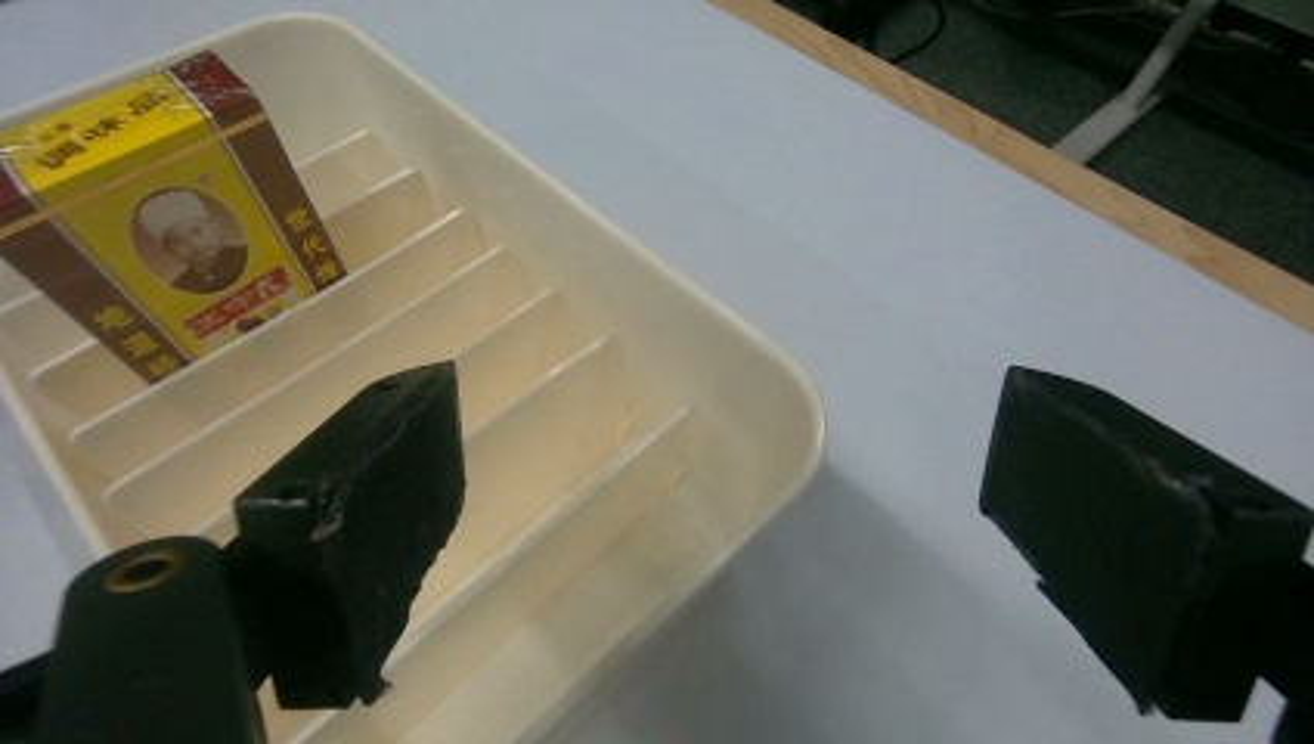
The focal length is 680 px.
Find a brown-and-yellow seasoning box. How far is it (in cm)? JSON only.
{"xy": [162, 227], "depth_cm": 15.4}
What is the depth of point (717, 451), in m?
0.186
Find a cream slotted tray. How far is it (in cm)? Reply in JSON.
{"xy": [705, 407], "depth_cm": 18.2}
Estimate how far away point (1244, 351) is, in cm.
28.8
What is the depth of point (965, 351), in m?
0.279
